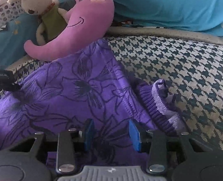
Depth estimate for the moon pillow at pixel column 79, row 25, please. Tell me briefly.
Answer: Roughly 344 millimetres.
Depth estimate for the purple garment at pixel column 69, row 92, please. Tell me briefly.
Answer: Roughly 218 millimetres.
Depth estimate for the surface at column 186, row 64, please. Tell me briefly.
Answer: Roughly 247 millimetres.
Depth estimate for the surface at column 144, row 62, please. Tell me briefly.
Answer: Roughly 290 millimetres.
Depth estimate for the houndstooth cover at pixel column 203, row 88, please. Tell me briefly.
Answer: Roughly 197 millimetres.
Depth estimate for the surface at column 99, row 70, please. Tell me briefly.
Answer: Roughly 239 millimetres.
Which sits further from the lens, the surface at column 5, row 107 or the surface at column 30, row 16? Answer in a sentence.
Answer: The surface at column 30, row 16 is further.
